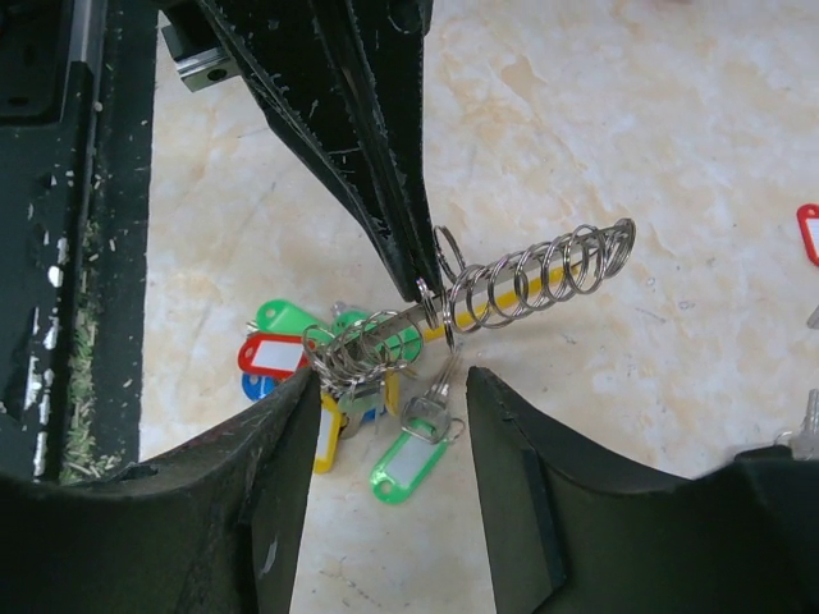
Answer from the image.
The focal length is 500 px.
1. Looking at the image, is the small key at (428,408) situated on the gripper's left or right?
right
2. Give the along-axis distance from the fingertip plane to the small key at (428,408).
4.9 cm
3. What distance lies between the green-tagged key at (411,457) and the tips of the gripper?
11.8 cm
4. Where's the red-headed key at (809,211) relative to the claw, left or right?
right
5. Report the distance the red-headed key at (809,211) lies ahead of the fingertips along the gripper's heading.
18.7 cm
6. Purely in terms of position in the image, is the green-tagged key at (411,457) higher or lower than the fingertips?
lower
